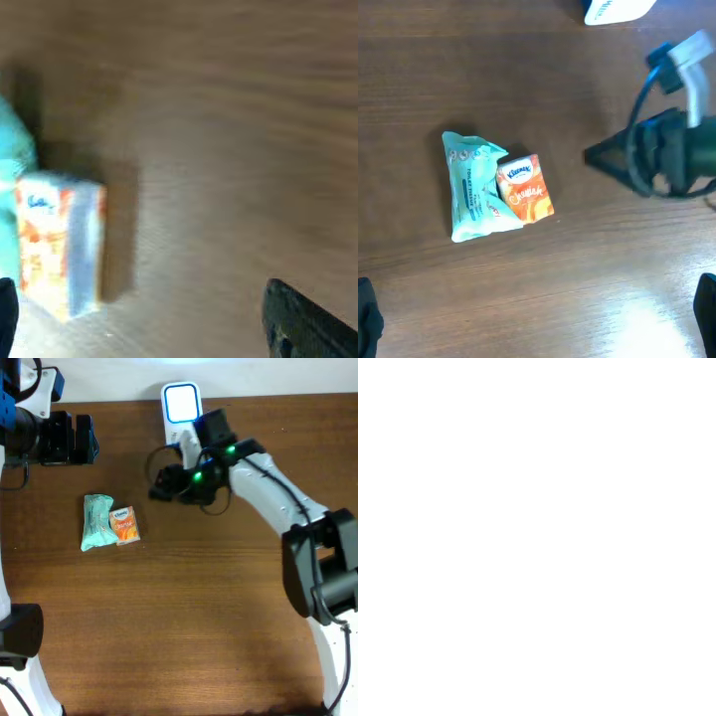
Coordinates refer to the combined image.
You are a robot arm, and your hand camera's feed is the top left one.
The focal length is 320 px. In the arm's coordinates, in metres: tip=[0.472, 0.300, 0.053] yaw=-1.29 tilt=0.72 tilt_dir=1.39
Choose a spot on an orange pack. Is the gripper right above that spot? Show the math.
Orange pack: at (59, 254)
Where the gripper would land: (217, 245)
Gap right in the picture ≈ -0.075 m
Gap up in the picture ≈ -0.015 m
Picture right, in the arm's axes = (cos(yaw), sin(yaw)) = (cos(-1.29), sin(-1.29)) = (0.277, -0.961)
Picture up, in the arm's axes = (-sin(yaw), cos(yaw)) = (0.961, 0.277)
Move = gap right × picture right + gap up × picture up = -0.075 × (0.277, -0.961) + (-0.015) × (0.961, 0.277) = (-0.035, 0.068) m
Target = tip + move = (0.472, 0.300) + (-0.035, 0.068) = (0.437, 0.368) m
Length of the move = √((-0.035)² + 0.068²) = 0.076 m
Lined up (within 0.02 m)? 0.076 ≥ 0.02, so no
